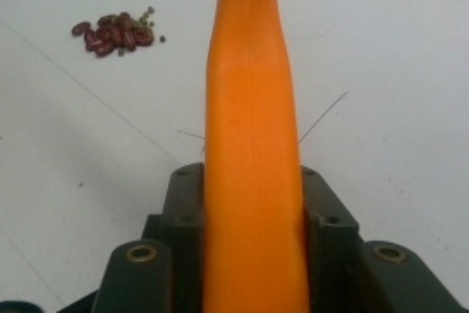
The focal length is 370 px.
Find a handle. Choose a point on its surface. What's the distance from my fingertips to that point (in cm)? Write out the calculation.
Where the fingertips would meet: at (238, 195), depth ≈ 11.2 cm
Handle: at (249, 140), depth ≈ 9.1 cm
Forward = object depth − fingertip depth = 9.1 − 11.2 = -2.1 cm
Right of the fingertips ≈ 0.1 cm
Down from the fingertips ≈ -1.5 cm
Straight-line distance = √(forward² + right² + down²) = √((-2.1)² + 0.1² + (-1.5)²) = 2.6 cm
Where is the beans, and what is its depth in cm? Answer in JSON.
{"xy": [114, 31], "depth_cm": 27.1}
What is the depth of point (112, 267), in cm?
6.7
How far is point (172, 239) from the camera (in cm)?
7.7
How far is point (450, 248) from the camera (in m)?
0.188
